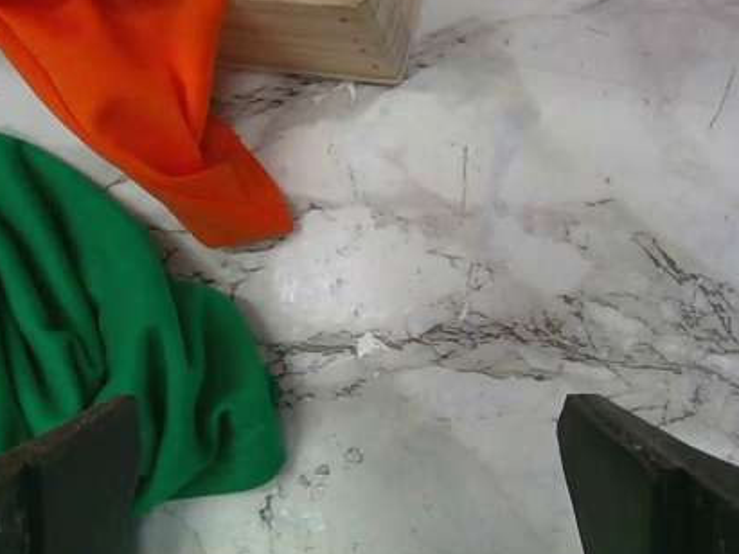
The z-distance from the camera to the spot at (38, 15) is 8.3 in.
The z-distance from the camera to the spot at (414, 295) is 9.3 in.
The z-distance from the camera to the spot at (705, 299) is 8.4 in.
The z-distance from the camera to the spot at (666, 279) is 8.6 in.
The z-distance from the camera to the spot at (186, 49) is 8.4 in.
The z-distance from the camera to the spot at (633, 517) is 4.2 in.
